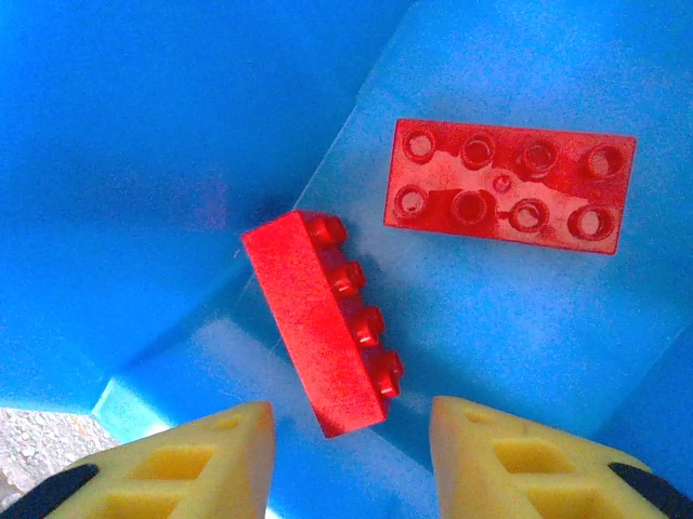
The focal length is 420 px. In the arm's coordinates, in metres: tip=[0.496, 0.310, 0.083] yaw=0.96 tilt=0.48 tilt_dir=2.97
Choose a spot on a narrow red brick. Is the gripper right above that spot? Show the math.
Narrow red brick: at (325, 324)
Where the gripper would land: (370, 387)
Error right in the image ≈ -0.012 m
Error up in the image ≈ 0.017 m
Image right, in the arm's axes = (cos(yaw), sin(yaw)) = (cos(0.96), sin(0.96)) = (0.574, 0.819)
Image up, in the arm's axes = (-sin(yaw), cos(yaw)) = (-0.819, 0.574)
Move = error right × image right + error up × image up = -0.012 × (0.574, 0.819) + 0.017 × (-0.819, 0.574) = (-0.021, 0.000) m
Target = tip + move = (0.496, 0.310) + (-0.021, 0.000) = (0.475, 0.310) m
Length of the move = √((-0.021)² + 0.000²) = 0.021 m
Lined up (within 0.02 m)? 0.021 ≥ 0.02, so no
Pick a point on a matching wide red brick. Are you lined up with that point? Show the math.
Matching wide red brick: at (509, 200)
Where the gripper would land: (370, 387)
Error right in the image ≈ 0.039 m
Error up in the image ≈ 0.051 m
Image right, in the arm's axes = (cos(yaw), sin(yaw)) = (cos(0.96), sin(0.96)) = (0.574, 0.819)
Image up, in the arm's axes = (-sin(yaw), cos(yaw)) = (-0.819, 0.574)
Move = error right × image right + error up × image up = 0.039 × (0.574, 0.819) + 0.051 × (-0.819, 0.574) = (-0.019, 0.061) m
Target = tip + move = (0.496, 0.310) + (-0.019, 0.061) = (0.477, 0.371) m
Length of the move = √((-0.019)² + 0.061²) = 0.064 m
Lined up (within 0.02 m)? 0.064 ≥ 0.02, so no
